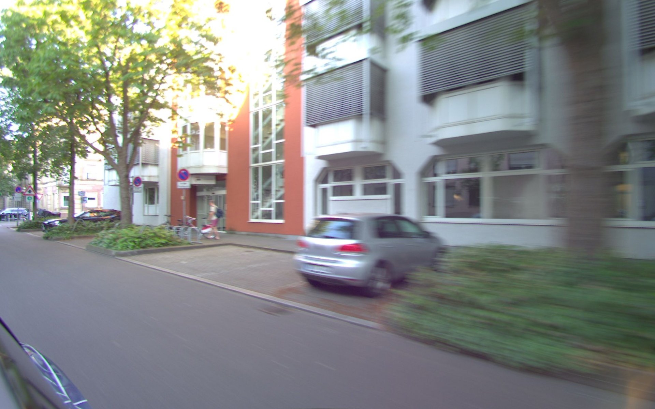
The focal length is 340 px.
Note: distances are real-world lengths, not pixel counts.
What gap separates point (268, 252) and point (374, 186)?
497 centimetres

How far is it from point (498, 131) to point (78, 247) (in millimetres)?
16877

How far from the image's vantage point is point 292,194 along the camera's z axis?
51.0ft

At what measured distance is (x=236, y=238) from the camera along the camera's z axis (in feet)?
56.9

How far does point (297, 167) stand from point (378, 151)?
464 centimetres

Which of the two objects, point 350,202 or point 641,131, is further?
point 350,202

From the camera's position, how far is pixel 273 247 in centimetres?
1294

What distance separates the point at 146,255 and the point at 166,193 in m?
13.0

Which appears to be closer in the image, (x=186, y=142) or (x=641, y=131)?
(x=641, y=131)

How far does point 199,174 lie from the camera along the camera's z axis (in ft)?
61.6

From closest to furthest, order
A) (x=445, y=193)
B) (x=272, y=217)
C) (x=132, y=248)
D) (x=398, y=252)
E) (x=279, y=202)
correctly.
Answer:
(x=398, y=252) → (x=132, y=248) → (x=445, y=193) → (x=279, y=202) → (x=272, y=217)

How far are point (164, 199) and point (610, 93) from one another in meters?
24.5

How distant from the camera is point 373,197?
41.8 feet

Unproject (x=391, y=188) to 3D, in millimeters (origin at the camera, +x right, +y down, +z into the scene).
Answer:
(2468, -498, 12252)

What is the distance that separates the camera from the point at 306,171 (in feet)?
48.0

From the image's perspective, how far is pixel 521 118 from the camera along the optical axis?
27.8ft

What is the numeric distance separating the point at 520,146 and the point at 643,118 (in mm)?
2544

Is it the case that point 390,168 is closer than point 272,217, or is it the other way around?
point 390,168

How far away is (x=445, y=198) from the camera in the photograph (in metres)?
13.4

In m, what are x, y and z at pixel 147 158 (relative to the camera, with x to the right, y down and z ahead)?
(-12.21, -3.05, 23.77)

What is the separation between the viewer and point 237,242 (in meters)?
15.2

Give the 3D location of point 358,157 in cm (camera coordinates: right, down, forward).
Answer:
(137, -170, 1287)

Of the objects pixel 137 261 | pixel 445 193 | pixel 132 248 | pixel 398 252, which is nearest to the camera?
pixel 398 252
